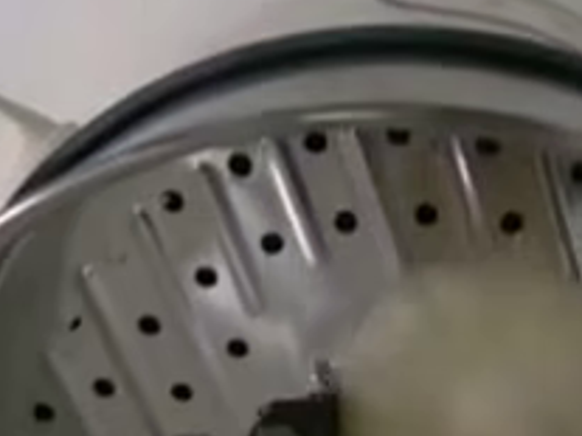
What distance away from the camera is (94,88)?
416 mm

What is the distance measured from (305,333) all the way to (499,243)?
2.56 inches

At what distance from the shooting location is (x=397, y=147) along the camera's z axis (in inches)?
9.97

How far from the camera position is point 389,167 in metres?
0.256

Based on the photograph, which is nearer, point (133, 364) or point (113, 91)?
point (133, 364)

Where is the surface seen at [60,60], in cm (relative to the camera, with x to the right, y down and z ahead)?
(-9.6, -6.7, 41.3)

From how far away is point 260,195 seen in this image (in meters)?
0.266

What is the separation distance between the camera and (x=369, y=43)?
8.29 inches

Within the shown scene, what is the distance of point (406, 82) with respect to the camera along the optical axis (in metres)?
0.190

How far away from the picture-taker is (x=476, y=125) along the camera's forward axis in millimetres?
181

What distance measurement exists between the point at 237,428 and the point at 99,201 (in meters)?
0.084

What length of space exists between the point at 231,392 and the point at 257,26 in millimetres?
167

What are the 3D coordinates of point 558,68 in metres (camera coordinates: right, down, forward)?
(0.060, -0.033, 0.199)

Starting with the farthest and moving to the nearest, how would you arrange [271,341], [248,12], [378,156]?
[248,12]
[271,341]
[378,156]

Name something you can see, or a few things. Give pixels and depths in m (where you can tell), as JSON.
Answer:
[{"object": "perforated floor", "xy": [192, 277], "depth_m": 0.280}, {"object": "cream-white baozi", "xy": [485, 378]}]

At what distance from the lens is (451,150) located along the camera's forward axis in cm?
25.1

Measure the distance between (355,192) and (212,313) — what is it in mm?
59

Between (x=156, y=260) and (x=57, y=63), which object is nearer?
(x=156, y=260)
